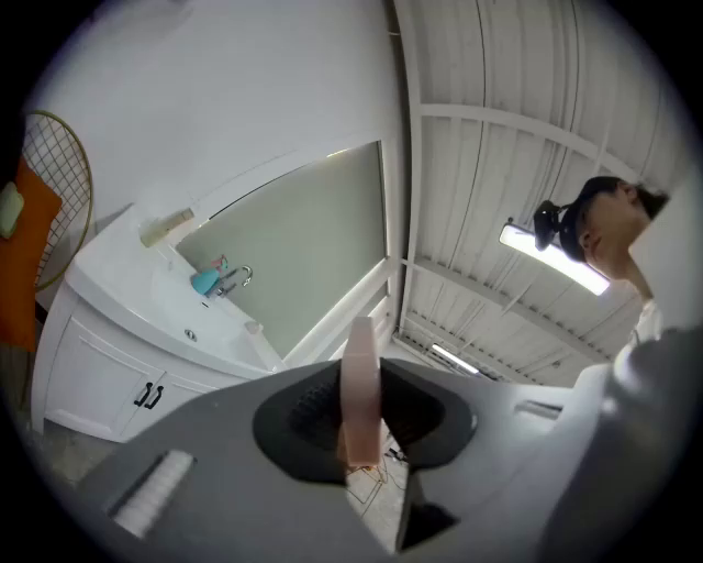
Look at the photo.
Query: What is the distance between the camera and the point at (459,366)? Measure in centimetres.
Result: 317.2cm
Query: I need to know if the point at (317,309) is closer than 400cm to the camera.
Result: Yes
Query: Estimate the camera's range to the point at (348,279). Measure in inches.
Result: 75.9in
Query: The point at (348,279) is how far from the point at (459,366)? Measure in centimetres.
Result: 345.7cm
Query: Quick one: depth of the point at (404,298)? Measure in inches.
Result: 116.0in
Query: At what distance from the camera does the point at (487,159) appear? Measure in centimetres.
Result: 100.0cm
